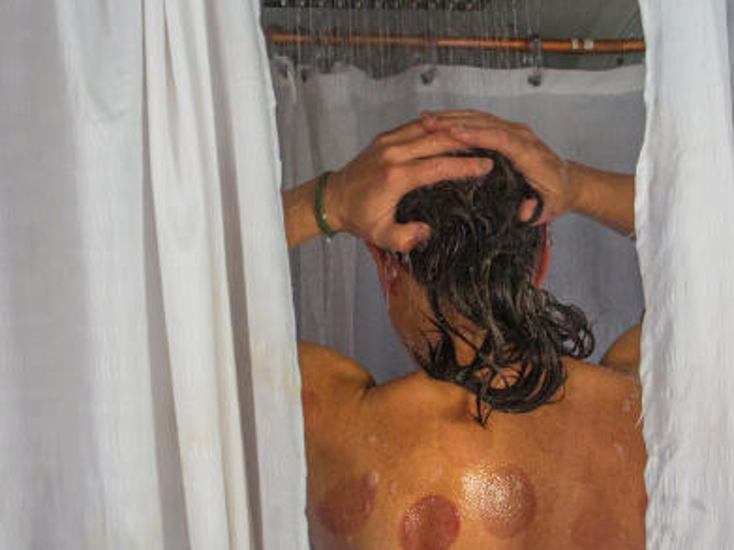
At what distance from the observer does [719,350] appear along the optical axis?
0.92 metres

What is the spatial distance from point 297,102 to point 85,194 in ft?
2.64

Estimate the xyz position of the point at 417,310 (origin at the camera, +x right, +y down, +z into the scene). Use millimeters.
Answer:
(55, 40, 1117)

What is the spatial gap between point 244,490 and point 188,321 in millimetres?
155

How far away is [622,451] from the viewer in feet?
3.60

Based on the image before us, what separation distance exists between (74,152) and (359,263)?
818mm

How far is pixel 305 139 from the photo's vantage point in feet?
5.06

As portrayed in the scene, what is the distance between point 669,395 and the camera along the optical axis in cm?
92

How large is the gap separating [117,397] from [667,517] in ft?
1.68

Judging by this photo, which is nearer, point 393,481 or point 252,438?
point 252,438

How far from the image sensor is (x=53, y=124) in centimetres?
77

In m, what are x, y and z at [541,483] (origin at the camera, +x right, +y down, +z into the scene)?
(0.18, 0.22, 1.07)

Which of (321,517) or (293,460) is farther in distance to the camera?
(321,517)

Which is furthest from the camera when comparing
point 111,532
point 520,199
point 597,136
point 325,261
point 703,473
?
point 597,136

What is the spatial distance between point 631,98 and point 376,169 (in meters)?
0.91

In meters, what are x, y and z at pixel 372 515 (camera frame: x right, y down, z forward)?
(0.00, 0.25, 1.04)

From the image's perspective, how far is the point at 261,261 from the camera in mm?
816

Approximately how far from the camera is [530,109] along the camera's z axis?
174 centimetres

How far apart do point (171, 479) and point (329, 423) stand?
11.3 inches

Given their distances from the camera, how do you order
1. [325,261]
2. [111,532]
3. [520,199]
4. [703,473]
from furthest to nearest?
[325,261], [520,199], [703,473], [111,532]

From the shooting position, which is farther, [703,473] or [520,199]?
[520,199]

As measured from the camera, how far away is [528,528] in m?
1.07

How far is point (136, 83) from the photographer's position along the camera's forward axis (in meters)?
0.79
